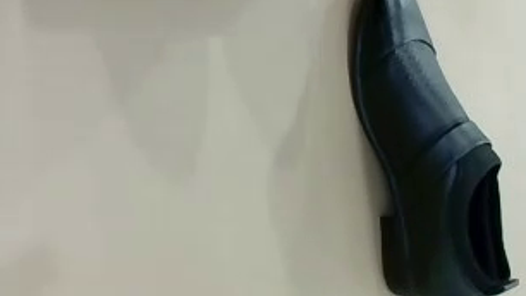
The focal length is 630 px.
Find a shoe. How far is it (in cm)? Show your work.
Location: (444, 259)
Edge pixels: (371, 145), (476, 127)
Size in the image = √((476 − 371)² + (145 − 127)²) = 107 px
True size ≈ 8.3 cm
Distance from the camera = focal length × true size ÷ size in the image = 630 × 8.3 ÷ 107 = 48.9 cm
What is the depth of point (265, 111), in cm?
42.4
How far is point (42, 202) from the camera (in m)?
0.324
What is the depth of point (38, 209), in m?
0.324
